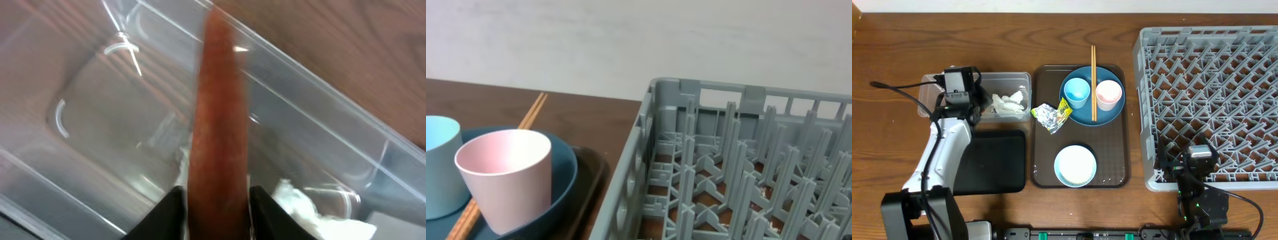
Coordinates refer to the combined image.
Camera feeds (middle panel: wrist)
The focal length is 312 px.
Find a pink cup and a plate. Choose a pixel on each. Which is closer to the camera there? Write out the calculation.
Pink cup: pixel (505, 174), depth ≈ 24.3 cm
Plate: pixel (546, 214), depth ≈ 27.7 cm
Comparison: 24.3 < 27.7
Closer: pink cup
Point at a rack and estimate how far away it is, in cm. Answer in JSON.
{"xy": [776, 209], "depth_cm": 35.2}
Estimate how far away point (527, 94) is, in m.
0.596
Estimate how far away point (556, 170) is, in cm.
35.3
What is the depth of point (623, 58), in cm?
56.6
